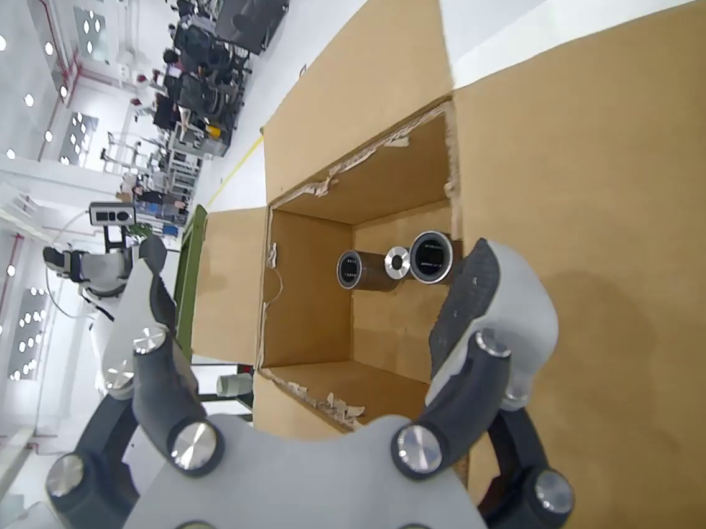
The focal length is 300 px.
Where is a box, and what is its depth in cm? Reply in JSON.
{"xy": [583, 174], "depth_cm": 11.5}
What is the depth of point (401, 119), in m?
0.213
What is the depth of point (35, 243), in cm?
518.4
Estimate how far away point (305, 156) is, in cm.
33.5
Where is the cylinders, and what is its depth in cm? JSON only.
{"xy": [429, 256], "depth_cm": 29.6}
